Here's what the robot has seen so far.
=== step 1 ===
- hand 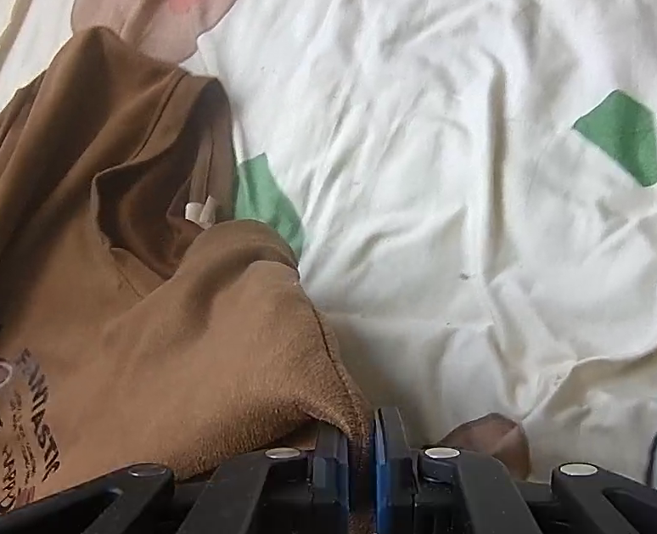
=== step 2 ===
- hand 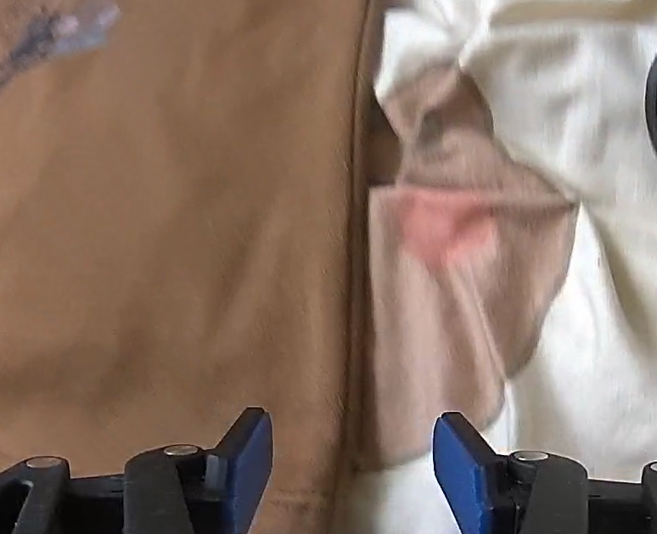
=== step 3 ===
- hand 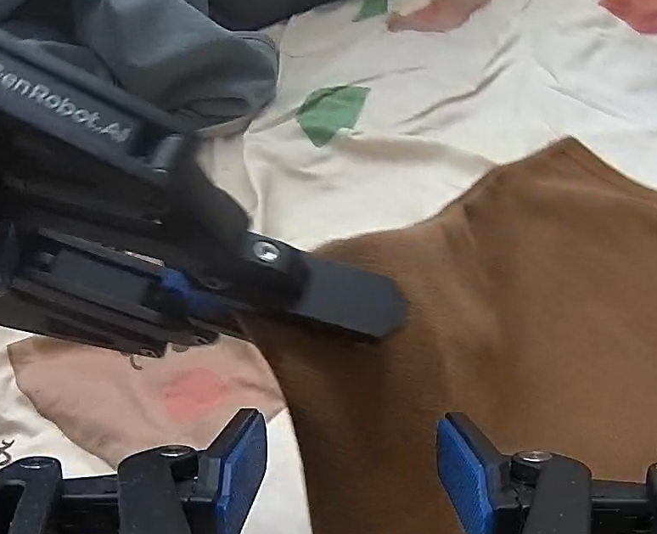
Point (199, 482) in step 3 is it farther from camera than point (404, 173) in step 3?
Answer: No.
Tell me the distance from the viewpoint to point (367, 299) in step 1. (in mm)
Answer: 328 mm.
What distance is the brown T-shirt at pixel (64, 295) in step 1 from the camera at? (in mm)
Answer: 330 mm.
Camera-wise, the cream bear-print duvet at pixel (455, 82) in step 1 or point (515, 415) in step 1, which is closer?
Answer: Point (515, 415) in step 1.
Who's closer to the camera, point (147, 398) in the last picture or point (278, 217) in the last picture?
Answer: Point (147, 398) in the last picture.
